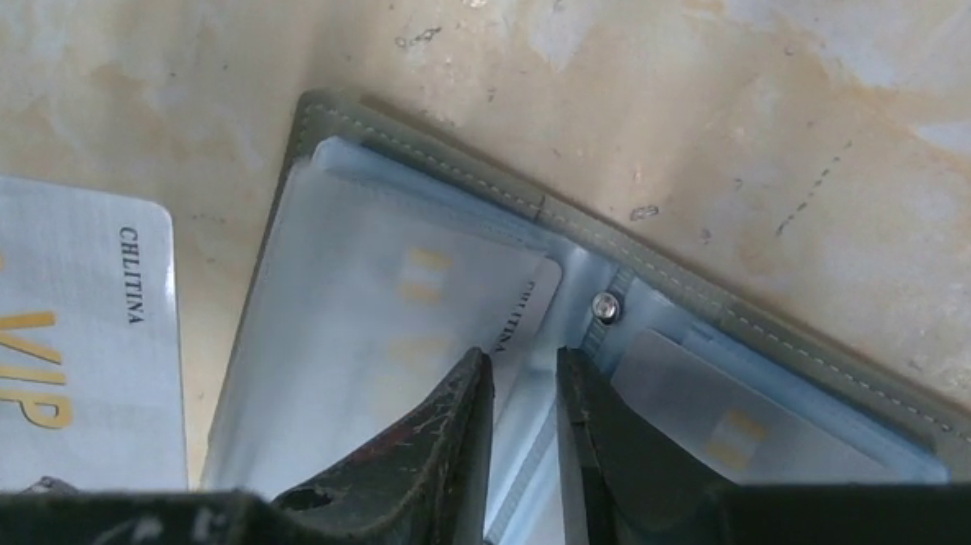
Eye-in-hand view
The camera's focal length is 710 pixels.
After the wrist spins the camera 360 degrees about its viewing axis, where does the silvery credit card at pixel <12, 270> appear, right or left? left
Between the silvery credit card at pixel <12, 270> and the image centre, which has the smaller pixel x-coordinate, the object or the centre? the object
